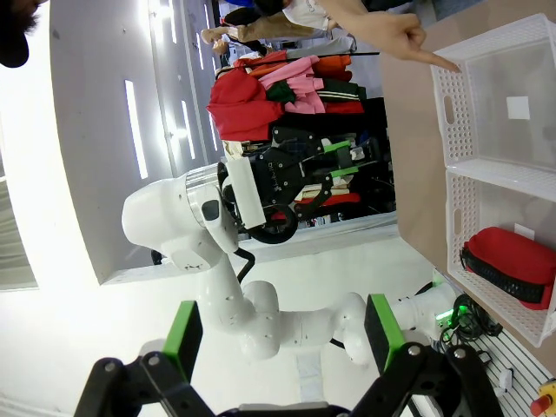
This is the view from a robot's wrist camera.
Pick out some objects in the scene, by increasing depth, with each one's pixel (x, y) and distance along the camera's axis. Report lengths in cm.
- red fabric pouch: [524, 268]; 33.4 cm
- white plastic basket: [497, 116]; 42.2 cm
- white plastic basket: [473, 206]; 53.2 cm
- dark green garment: [280, 92]; 163.4 cm
- red garment: [239, 107]; 165.2 cm
- pink garment: [299, 74]; 165.8 cm
- dark green garment: [334, 90]; 168.5 cm
- red garment: [354, 107]; 172.5 cm
- red garment: [332, 67]; 174.3 cm
- orange garment: [334, 66]; 174.3 cm

